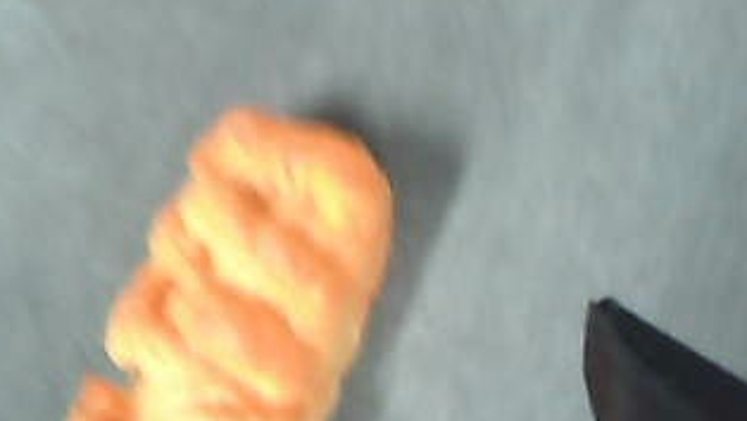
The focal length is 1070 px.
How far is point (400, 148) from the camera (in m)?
0.294
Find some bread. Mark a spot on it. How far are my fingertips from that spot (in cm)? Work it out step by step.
Where the fingertips would meet: pixel (265, 339), depth ≈ 12.3 cm
Bread: pixel (234, 334), depth ≈ 25.4 cm
Ahead = object depth - fingertip depth = 25.4 - 12.3 = 13.1 cm
Right of the fingertips ≈ -0.6 cm
Down from the fingertips ≈ 3.0 cm
Total distance = √(ahead² + right² + down²) = √(13.1² + (-0.6)² + 3.0²) = 13.5 cm
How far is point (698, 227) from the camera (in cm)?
25.9
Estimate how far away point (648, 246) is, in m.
0.262
